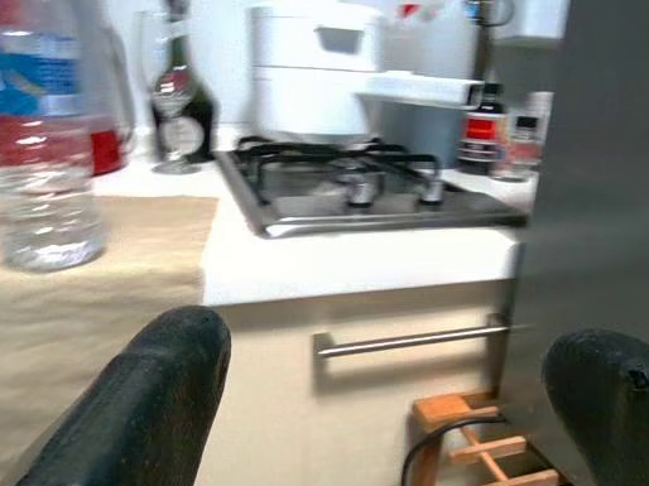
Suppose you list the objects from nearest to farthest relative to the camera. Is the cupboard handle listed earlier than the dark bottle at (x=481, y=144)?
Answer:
Yes
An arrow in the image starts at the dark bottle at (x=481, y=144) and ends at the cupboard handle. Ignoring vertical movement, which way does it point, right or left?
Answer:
Left
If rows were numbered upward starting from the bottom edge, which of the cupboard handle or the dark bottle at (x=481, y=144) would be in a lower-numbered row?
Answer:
The cupboard handle
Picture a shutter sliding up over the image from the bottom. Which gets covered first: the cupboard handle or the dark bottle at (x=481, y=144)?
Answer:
The cupboard handle
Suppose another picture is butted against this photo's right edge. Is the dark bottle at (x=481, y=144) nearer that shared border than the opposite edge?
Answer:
Yes
